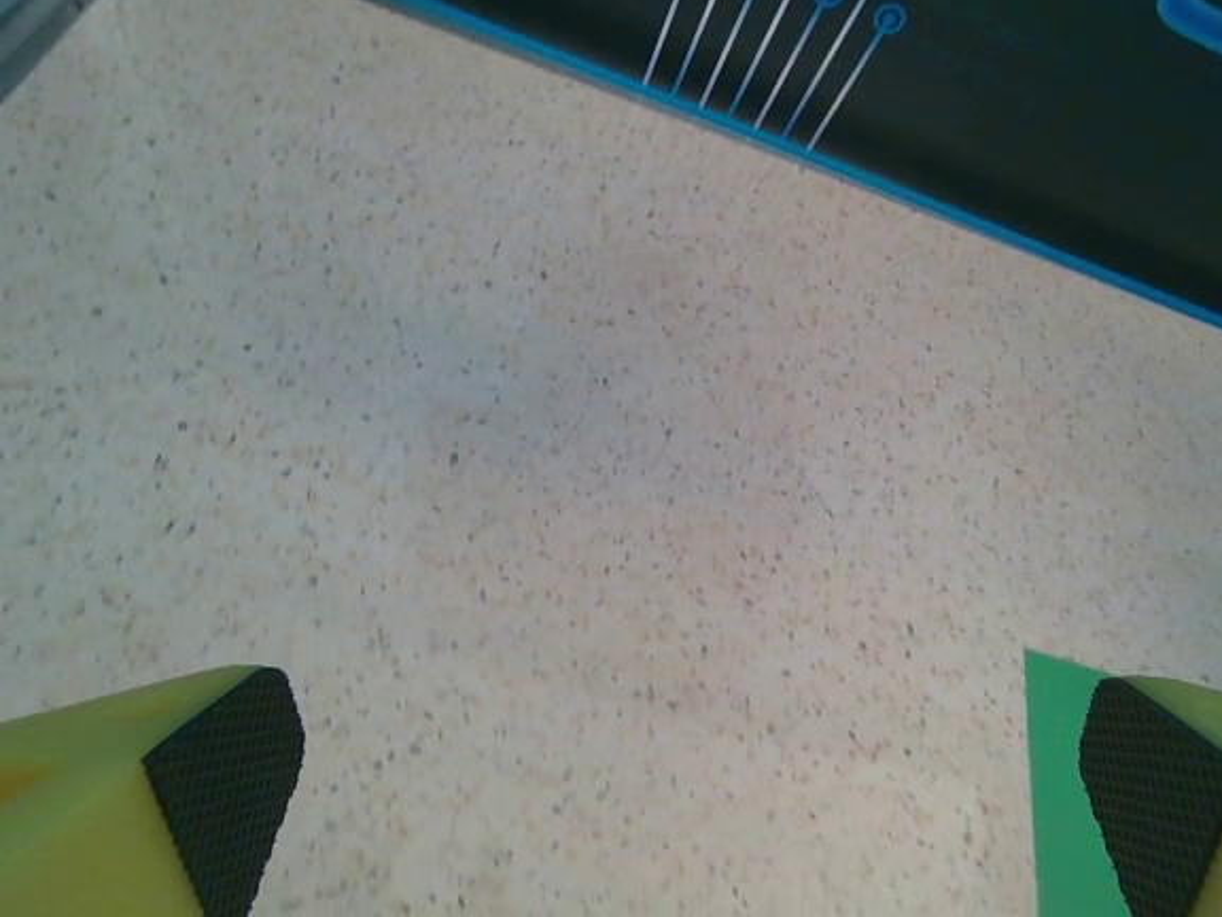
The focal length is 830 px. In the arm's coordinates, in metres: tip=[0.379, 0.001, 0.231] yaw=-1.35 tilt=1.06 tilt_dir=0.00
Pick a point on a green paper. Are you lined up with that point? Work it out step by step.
Green paper: pixel (1076, 879)
Going straight down, the gripper lands at: (455, 837)
Gap right in the picture: about 0.251 m
Gap up in the picture: about -0.009 m
Picture right, in the arm's axes = (cos(yaw), sin(yaw)) = (cos(-1.35), sin(-1.35)) = (0.219, -0.976)
Picture up, in the arm's axes = (-sin(yaw), cos(yaw)) = (0.976, 0.219)
Move = gap right * picture right + gap up * picture up = 0.251 * (0.219, -0.976) + (-0.009) * (0.976, 0.219) = (0.046, -0.247) m
New position = tip + move = (0.379, 0.001) + (0.046, -0.247) = (0.425, -0.246) m
Length of the move = sqrt(0.046^2 + (-0.247)^2) = 0.251 m
Lined up (within 0.02 m)? 0.251 >= 0.02, so no
